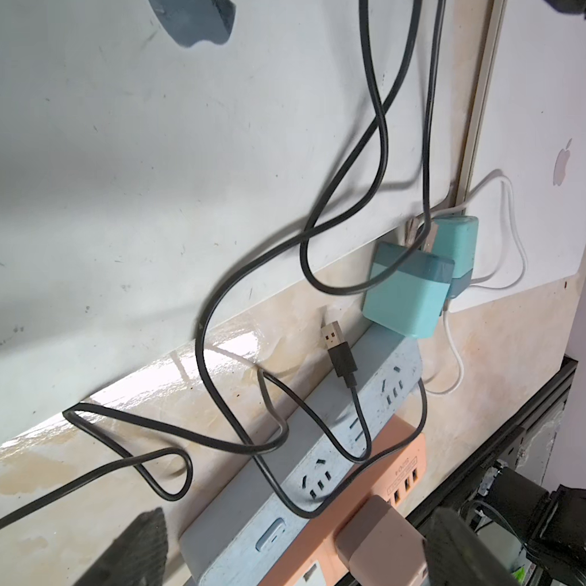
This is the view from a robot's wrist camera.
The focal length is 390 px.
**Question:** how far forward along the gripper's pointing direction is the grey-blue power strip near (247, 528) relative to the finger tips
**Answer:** Around 6.3 cm

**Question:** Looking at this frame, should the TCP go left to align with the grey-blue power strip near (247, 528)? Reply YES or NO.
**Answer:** YES

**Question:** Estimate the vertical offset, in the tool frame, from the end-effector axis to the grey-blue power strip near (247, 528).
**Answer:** Down by 8.3 cm

